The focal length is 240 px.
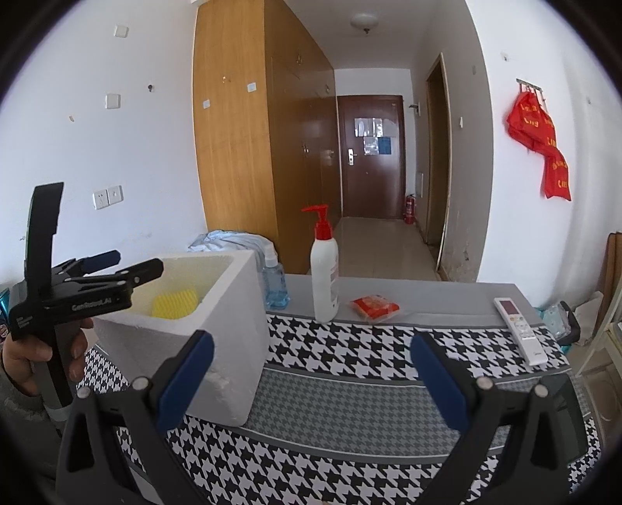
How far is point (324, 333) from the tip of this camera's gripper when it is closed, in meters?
0.271

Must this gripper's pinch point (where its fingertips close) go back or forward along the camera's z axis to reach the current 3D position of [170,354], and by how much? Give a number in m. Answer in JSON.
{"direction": "forward", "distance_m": 0.045}

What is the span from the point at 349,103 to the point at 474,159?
2.712 m

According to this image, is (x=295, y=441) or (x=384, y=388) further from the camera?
(x=384, y=388)

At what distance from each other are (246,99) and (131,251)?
111.5 cm

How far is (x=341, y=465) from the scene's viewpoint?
183 millimetres

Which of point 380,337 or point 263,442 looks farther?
point 380,337

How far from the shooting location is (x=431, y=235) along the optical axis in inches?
100.22

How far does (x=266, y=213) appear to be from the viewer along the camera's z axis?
1.484 meters

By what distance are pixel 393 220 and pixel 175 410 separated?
386.7 cm

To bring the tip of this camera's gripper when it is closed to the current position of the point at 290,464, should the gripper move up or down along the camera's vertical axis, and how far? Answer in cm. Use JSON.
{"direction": "down", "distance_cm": 17.8}

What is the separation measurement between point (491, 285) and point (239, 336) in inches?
21.96

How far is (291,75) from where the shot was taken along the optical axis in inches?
56.07

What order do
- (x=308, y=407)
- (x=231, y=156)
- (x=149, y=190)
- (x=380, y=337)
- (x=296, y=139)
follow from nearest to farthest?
(x=308, y=407) < (x=380, y=337) < (x=149, y=190) < (x=231, y=156) < (x=296, y=139)

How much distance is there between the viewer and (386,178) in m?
3.438

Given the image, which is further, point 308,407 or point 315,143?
point 315,143

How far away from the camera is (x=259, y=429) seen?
0.230 m

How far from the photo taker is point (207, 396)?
198 millimetres

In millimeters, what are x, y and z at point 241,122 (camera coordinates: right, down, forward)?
(-438, -882, 1253)

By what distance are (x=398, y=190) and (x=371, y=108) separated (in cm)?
137.4

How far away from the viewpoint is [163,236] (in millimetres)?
1247

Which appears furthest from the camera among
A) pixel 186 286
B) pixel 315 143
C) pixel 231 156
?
pixel 315 143

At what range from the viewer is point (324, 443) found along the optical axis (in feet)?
0.691

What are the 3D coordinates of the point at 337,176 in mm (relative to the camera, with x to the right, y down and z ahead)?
(396, -1323, 3434)

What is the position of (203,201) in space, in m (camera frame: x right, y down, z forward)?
(-0.788, -0.455, 1.568)

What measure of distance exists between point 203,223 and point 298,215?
0.738m

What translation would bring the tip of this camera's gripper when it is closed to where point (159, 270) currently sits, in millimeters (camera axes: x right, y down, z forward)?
(-144, -30, 61)
